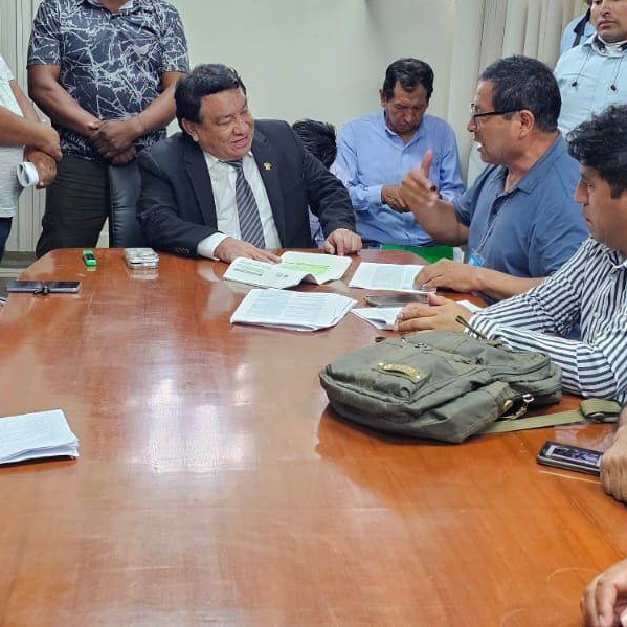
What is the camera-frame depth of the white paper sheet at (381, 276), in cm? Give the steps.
Edges: (352, 275), (416, 278)
Actual size parallel to the image plane ≈ 18.9 cm
Size in the image = √((416 - 352)² + (278 - 275)²) = 64 px
Focal length ≈ 1050 px
Depth = focal length × actual size / size in the image = 1050 × 18.9 / 64 = 310.1 cm
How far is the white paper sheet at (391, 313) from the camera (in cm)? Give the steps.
Edges: (356, 316), (482, 307)
Actual size parallel to the image plane ≈ 31.6 cm
Size in the image = √((482 - 356)² + (316 - 307)²) = 126 px
Depth = focal length × actual size / size in the image = 1050 × 31.6 / 126 = 263.3 cm
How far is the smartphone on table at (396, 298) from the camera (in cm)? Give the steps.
Edges: (364, 298), (428, 298)
Actual size parallel to the image plane ≈ 17.4 cm
Size in the image = 428 - 364 = 64 px
Depth = focal length × actual size / size in the image = 1050 × 17.4 / 64 = 285.5 cm
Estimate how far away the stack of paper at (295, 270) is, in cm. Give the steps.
Edges: (223, 277), (351, 262)
Actual size parallel to the image plane ≈ 38.2 cm
Size in the image = √((351 - 223)² + (277 - 262)²) = 129 px
Depth = focal length × actual size / size in the image = 1050 × 38.2 / 129 = 310.9 cm
